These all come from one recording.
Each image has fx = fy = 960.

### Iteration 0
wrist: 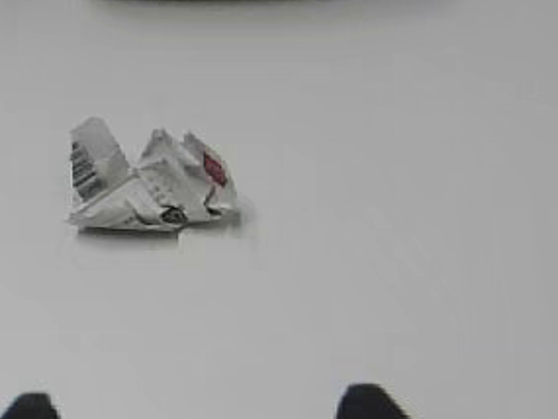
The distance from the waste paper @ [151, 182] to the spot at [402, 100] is 0.131 m.
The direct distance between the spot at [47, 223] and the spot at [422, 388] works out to 0.175 m.
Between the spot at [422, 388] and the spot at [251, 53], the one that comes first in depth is the spot at [422, 388].
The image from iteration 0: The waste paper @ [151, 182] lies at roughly 0.411 m from the camera.

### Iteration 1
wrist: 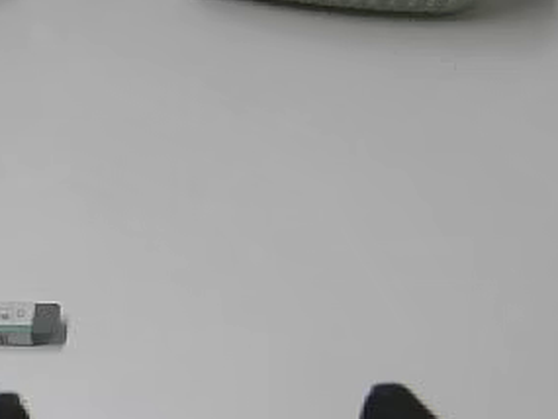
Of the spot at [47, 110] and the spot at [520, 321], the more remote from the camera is the spot at [47, 110].

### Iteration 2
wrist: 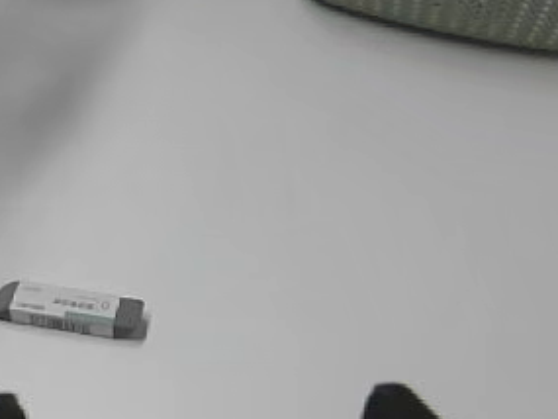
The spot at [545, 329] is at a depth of 0.397 m.
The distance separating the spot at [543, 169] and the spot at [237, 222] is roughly 0.145 m.
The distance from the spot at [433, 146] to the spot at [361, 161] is 0.037 m.

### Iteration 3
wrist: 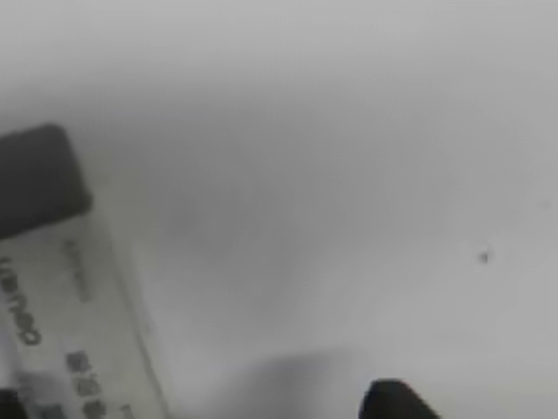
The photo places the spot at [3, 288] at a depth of 0.111 m.
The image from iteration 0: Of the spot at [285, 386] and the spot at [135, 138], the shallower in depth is the spot at [285, 386].
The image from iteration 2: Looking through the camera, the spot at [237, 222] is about 0.423 m away.
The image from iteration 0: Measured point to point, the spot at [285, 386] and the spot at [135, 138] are 0.149 m apart.
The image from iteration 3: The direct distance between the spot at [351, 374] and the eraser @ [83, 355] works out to 0.036 m.
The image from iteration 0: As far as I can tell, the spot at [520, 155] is 0.442 m from the camera.
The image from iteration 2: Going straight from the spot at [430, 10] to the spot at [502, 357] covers 0.196 m.
